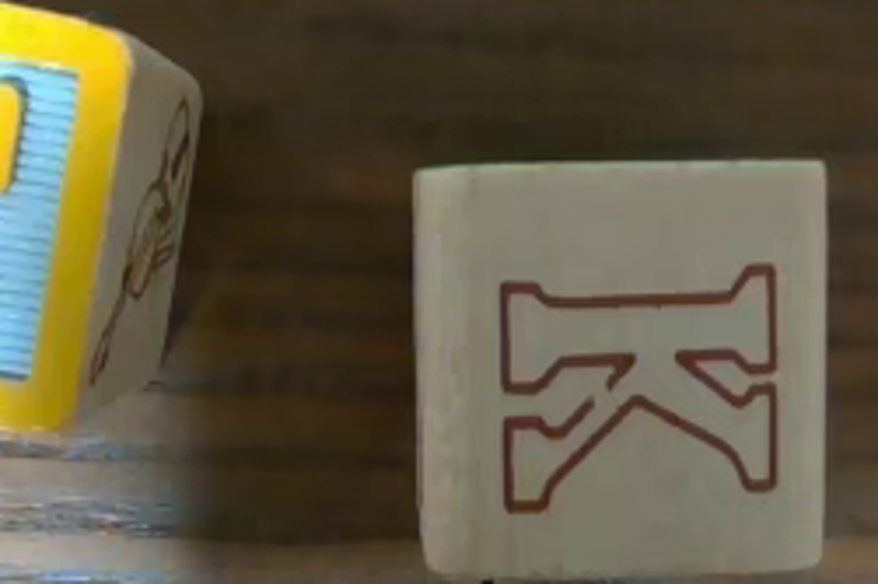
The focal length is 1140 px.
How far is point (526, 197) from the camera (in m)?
0.081
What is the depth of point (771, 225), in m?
0.081
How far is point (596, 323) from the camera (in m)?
0.082
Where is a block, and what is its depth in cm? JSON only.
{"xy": [617, 281], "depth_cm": 8.1}
